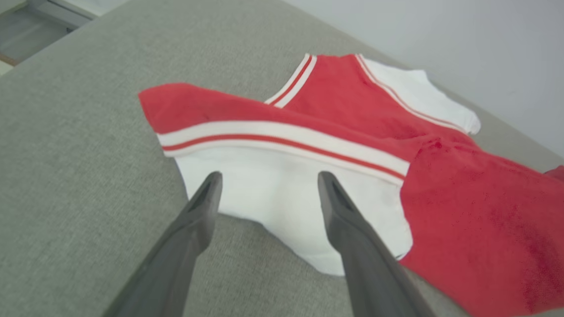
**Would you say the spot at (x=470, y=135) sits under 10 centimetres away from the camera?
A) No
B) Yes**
A

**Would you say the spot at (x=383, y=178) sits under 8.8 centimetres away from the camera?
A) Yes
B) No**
B

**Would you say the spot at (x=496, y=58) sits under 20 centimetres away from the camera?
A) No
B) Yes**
A

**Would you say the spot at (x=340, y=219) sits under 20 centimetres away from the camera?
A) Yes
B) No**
A

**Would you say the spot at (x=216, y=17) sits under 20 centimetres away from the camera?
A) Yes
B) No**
B

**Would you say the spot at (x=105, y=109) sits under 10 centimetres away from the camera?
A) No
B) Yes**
A

